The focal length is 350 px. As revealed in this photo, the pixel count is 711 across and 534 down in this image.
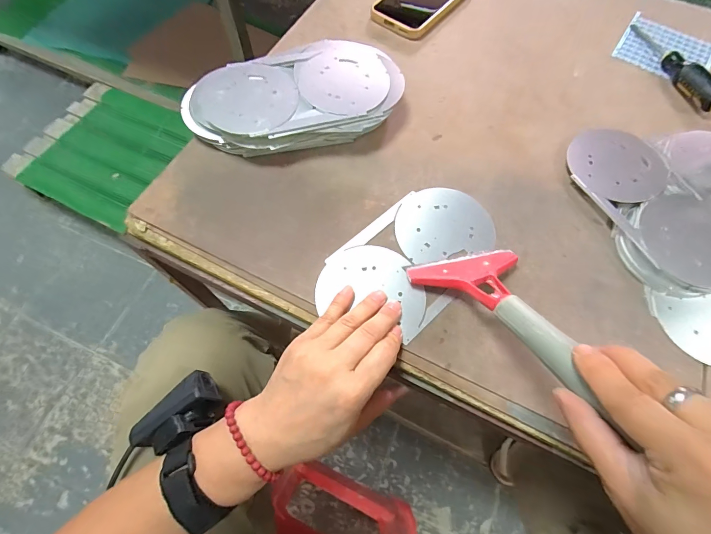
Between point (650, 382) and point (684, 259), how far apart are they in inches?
8.67

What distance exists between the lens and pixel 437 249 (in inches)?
12.99

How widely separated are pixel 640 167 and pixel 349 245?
1.031ft

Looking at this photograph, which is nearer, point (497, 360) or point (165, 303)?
point (497, 360)

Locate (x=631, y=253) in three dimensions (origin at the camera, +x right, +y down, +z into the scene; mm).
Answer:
(263, -13, 332)

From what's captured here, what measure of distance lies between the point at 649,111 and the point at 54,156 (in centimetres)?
159.4

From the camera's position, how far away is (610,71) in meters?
0.438

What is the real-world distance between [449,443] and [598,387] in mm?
617

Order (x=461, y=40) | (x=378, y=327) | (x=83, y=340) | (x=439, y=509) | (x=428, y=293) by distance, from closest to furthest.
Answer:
(x=378, y=327) → (x=428, y=293) → (x=461, y=40) → (x=439, y=509) → (x=83, y=340)

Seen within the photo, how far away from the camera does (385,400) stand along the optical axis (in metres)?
0.283

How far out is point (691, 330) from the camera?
309mm

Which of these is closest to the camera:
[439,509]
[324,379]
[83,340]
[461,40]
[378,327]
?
[324,379]

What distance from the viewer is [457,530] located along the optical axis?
34.56 inches

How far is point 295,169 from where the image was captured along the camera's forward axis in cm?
36.1

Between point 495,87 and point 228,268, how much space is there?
1.222 ft

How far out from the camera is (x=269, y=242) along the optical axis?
12.95 inches

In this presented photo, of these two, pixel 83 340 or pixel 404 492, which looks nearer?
pixel 404 492

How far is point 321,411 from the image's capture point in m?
0.239

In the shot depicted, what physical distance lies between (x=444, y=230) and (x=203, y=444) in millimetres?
273

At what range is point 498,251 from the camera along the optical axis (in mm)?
326

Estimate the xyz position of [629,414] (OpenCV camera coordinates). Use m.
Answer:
(0.131, 0.070, 0.166)

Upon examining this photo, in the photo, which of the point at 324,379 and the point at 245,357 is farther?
the point at 245,357

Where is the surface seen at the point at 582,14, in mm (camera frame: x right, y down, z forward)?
(311, -345, 476)
